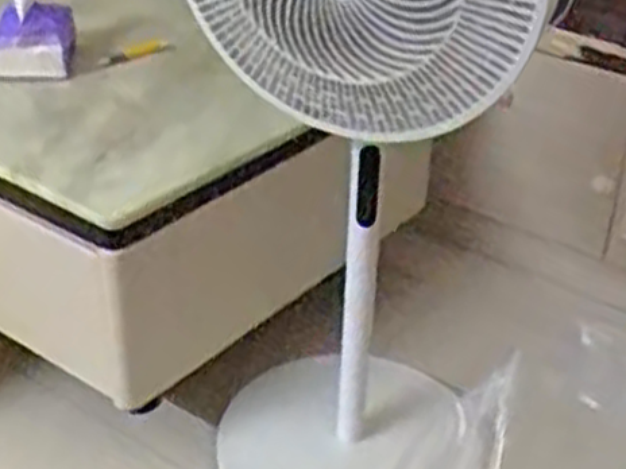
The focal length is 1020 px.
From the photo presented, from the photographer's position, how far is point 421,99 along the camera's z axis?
959 millimetres

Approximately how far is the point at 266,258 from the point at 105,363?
0.28 m

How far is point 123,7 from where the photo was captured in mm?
1603

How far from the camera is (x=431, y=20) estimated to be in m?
0.89

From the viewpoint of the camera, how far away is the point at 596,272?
69.68 inches

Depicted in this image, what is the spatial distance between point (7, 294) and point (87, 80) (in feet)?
1.02

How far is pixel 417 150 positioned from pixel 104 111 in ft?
1.68

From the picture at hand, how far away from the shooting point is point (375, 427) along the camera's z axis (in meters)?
1.43

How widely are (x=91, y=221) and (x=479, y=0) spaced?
0.51 meters

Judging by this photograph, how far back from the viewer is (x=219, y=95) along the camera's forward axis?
1.48 meters

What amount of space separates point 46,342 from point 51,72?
1.154 ft

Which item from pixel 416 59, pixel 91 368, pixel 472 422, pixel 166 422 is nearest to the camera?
pixel 472 422

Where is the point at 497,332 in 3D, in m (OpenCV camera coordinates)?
(0.337, 0.179, 1.873)

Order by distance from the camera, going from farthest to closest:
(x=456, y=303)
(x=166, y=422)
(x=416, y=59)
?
(x=456, y=303) → (x=166, y=422) → (x=416, y=59)

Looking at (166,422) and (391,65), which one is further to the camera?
(166,422)

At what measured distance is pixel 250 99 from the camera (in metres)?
1.44

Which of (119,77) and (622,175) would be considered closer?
(119,77)

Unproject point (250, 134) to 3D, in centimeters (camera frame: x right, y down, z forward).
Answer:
(-8.8, -14.1, 144.9)

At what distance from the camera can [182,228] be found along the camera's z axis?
1.46 m

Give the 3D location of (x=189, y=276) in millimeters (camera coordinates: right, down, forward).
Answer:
(-176, 61, 1460)

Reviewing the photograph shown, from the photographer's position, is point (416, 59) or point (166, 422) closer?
point (416, 59)

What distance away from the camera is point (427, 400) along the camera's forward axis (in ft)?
4.68

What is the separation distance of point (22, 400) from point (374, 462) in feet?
1.72
